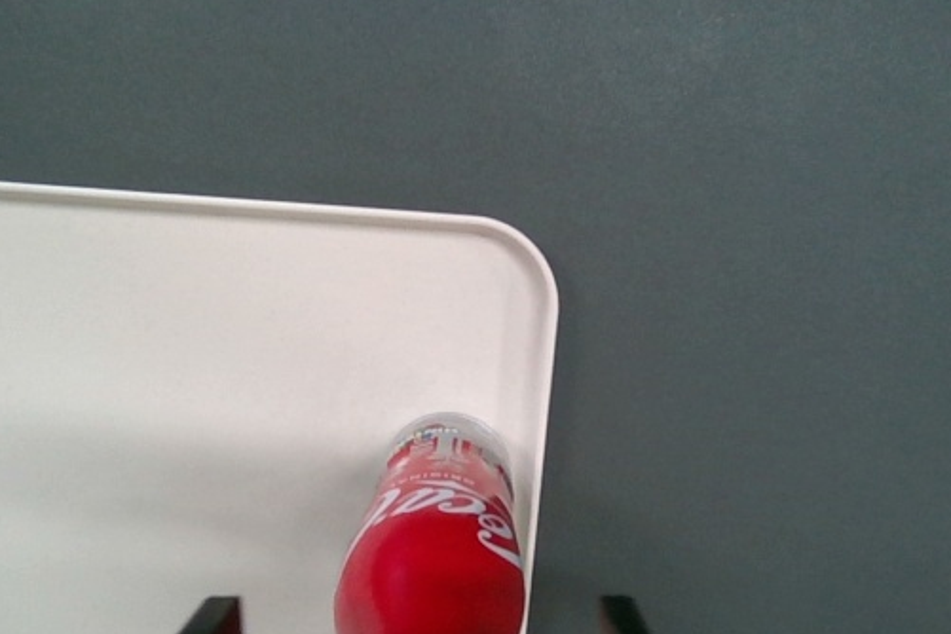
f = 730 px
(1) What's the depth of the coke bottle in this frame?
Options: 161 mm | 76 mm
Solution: 161 mm
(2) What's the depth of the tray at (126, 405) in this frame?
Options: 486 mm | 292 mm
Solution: 292 mm
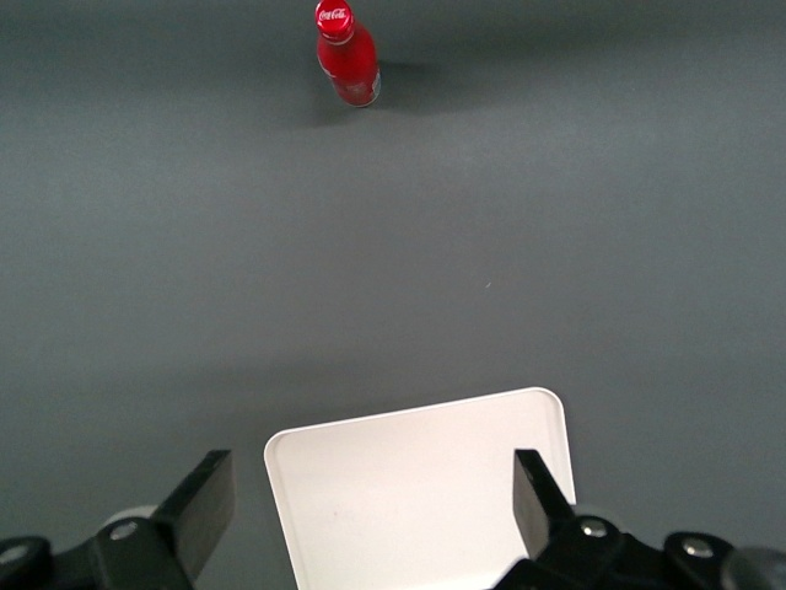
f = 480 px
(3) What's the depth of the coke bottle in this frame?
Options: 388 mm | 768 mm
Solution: 388 mm
